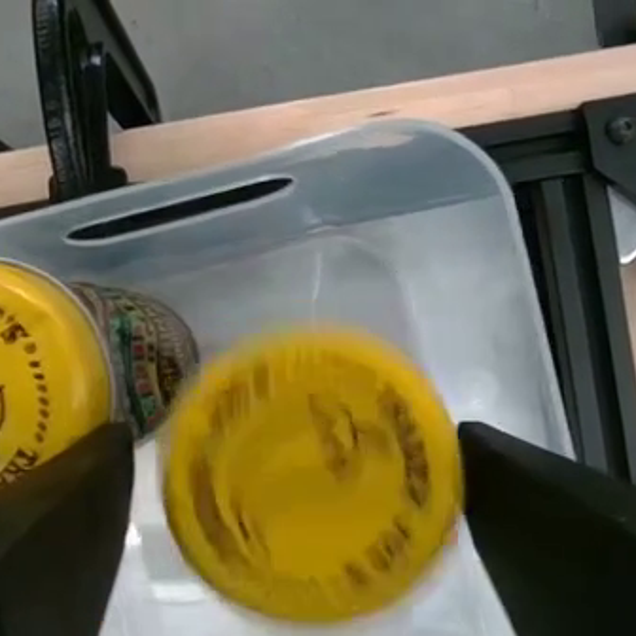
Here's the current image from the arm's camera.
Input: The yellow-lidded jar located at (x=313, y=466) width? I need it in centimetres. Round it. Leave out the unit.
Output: 5
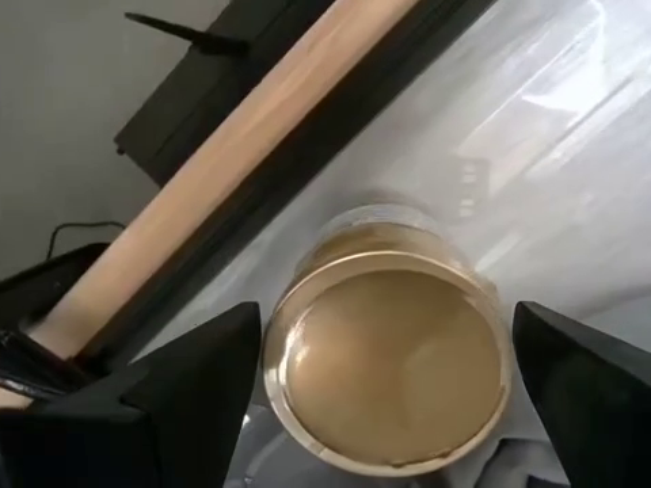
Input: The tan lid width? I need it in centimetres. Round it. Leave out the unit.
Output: 5
